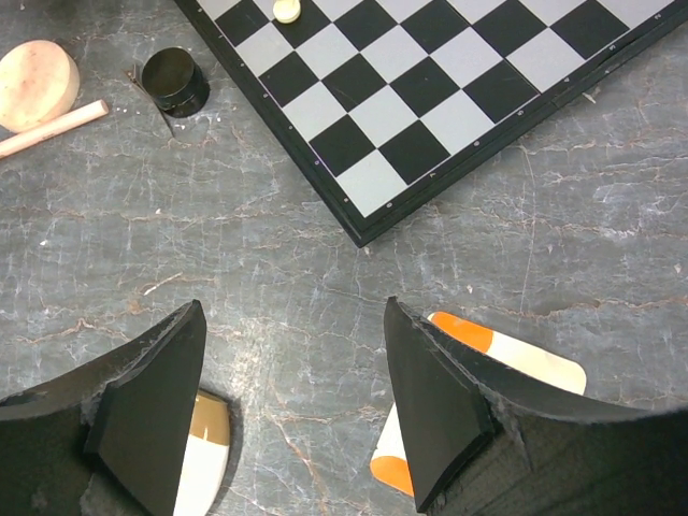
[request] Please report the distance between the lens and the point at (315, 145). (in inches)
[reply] 13.0 inches from the camera.
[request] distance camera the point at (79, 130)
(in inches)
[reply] Roughly 15.2 inches from the viewpoint.
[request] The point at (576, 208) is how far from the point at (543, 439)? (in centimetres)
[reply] 29.9 centimetres
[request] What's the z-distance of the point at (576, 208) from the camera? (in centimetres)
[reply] Roughly 32.0 centimetres.
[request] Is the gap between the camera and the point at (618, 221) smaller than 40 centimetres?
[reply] yes
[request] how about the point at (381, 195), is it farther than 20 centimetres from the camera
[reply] yes
